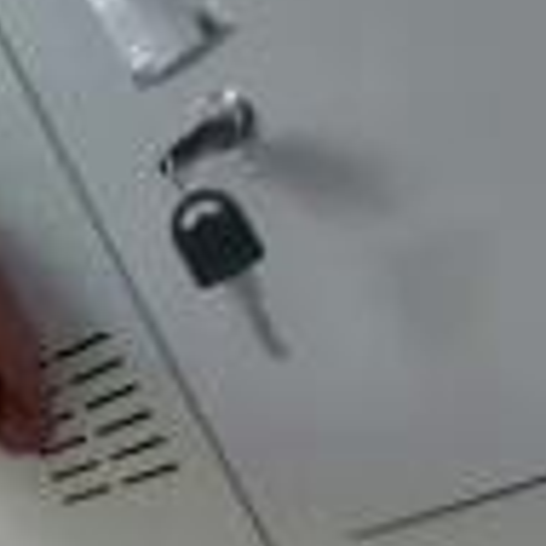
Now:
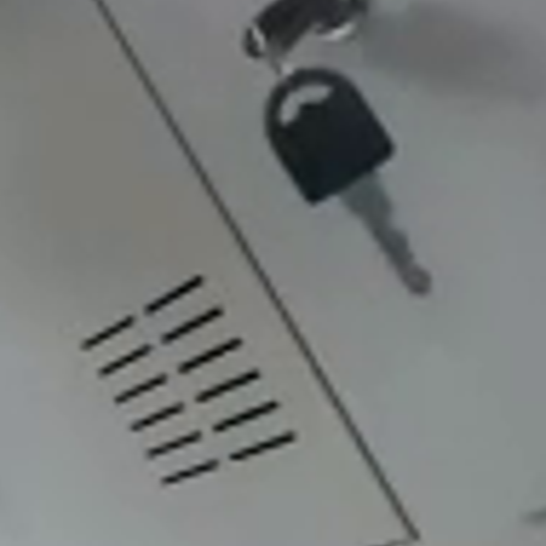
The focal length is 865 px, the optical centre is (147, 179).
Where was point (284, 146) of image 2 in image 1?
[182, 243]
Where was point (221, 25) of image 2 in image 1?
[138, 142]
